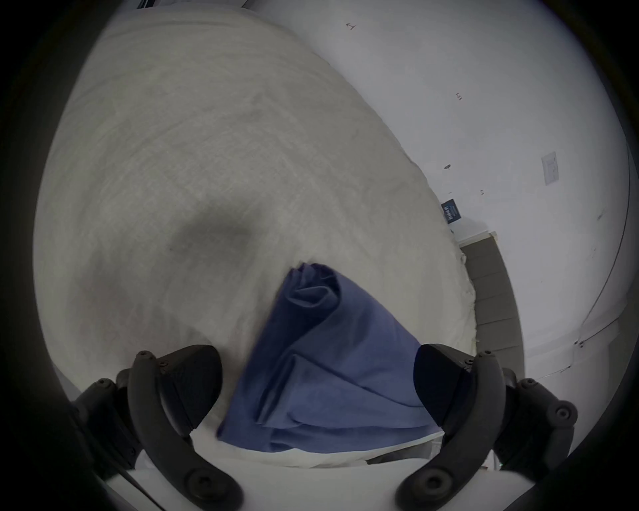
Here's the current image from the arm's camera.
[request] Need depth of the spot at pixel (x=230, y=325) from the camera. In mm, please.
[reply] About 90 mm.
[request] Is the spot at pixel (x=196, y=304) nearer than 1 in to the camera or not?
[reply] Nope.
